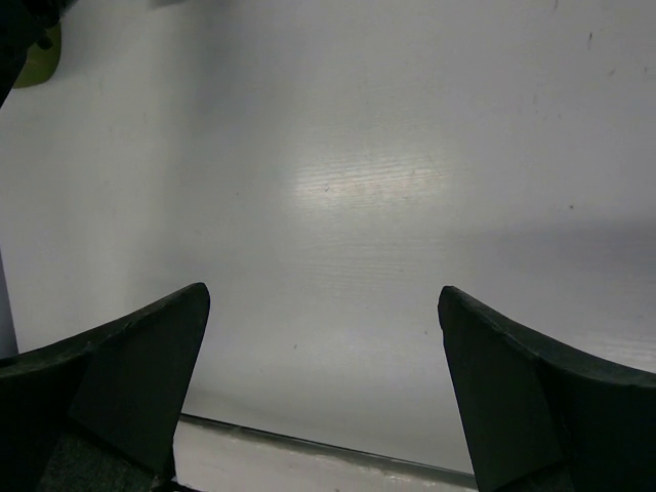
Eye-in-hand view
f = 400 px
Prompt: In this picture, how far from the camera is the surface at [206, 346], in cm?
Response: Approx. 49.0 centimetres

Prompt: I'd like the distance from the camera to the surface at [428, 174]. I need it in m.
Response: Approx. 0.350 metres

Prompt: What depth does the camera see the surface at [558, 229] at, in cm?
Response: Approx. 31.4 centimetres

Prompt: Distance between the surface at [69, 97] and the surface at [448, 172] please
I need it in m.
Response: Approx. 0.507 metres

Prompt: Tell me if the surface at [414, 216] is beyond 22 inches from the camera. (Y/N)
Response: N

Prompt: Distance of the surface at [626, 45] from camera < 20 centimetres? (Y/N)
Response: N

